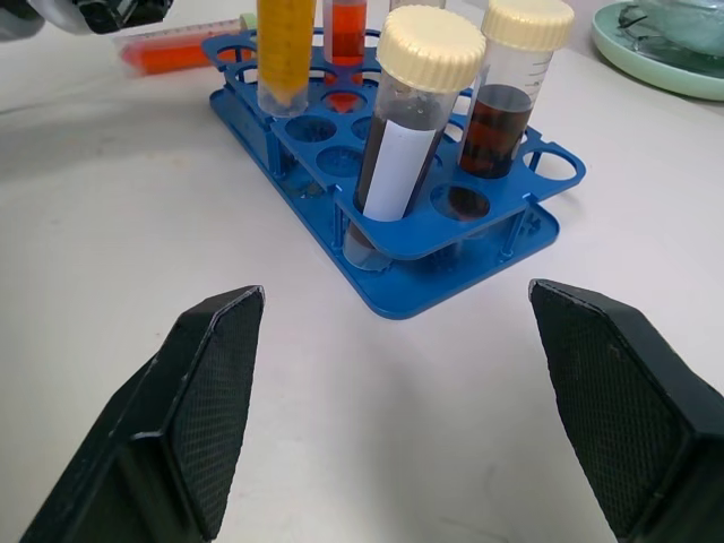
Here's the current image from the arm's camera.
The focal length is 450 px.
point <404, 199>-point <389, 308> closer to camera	point <404, 199>
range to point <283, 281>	233mm
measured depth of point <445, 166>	225mm
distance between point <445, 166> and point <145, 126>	223mm
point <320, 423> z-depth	181mm
